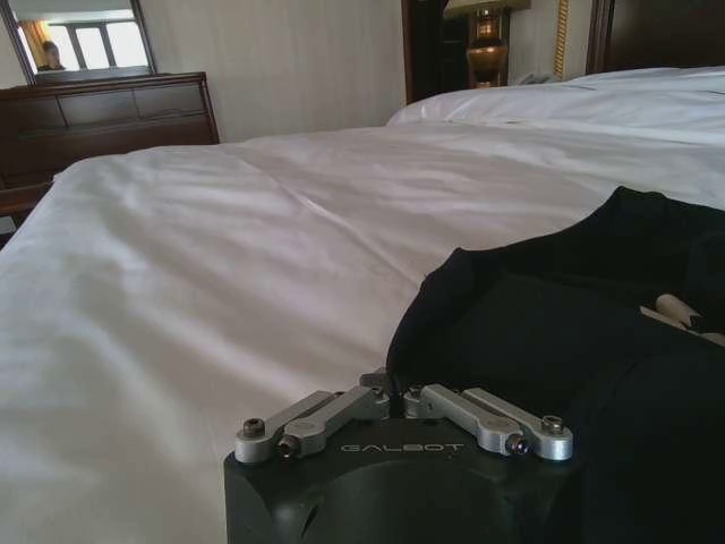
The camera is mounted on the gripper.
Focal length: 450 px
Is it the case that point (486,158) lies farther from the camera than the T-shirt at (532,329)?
yes
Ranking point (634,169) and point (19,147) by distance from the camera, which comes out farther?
Looks like point (19,147).
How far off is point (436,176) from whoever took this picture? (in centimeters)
Around 63.1 cm.
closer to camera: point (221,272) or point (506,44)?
The nearer one is point (221,272).
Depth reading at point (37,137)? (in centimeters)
That's 228.4 cm.
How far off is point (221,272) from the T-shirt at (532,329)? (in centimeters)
Roughly 26.7 cm in a straight line.
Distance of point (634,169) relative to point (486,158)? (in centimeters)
About 22.3 cm.
